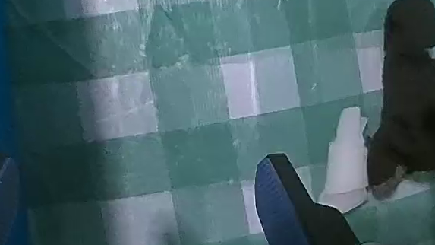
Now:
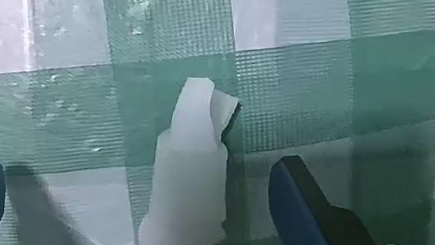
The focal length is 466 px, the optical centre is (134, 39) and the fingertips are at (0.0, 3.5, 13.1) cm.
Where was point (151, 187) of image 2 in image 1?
[326, 174]
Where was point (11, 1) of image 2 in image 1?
[243, 75]
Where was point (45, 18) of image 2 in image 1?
[263, 84]
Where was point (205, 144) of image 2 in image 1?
[355, 146]
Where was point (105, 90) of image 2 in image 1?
[298, 121]
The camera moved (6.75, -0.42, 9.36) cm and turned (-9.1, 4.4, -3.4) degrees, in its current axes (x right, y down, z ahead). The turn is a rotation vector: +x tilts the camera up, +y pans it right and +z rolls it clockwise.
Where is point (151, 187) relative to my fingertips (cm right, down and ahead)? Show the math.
In image 1: (326, 174)
Lens distortion: too large to triangulate
Estimated depth ≈ 12.6 cm
Right of the camera ≈ 0.5 cm
Down from the camera ≈ 4.2 cm
From the fingertips = (right, down, depth) - fingertips = (0.5, 4.2, 12.6) - (0.0, 3.5, 13.1) = (0.5, 0.7, -0.5) cm
Between the fingers? yes
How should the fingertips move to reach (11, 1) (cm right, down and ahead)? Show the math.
In image 1: (243, 75)
Lens distortion: small
With the camera's turn undone = (243, 75) rotated by (9.1, -4.4, 3.4) degrees = (206, 6)
Parallax in x = 206 - 11 = 195 px
Pixels from centre = 206 - 134 = 72 px
Depth = (focal length × move right - pixels from centre × move ahead) / parallax = (466 × 6.75 - 72 × 9.36) / 195 = (3145.5 - 673.92) / 195 = 2471.58 / 195 = 12.7 cm
Right of the camera ≈ -3.5 cm
Down from the camera ≈ -1.1 cm
From the fingertips = (right, down, depth) - fingertips = (-3.5, -1.1, 12.7) - (0.0, 3.5, 13.1) = (-3.5, -4.6, -0.4) cm
Between the fingers? no
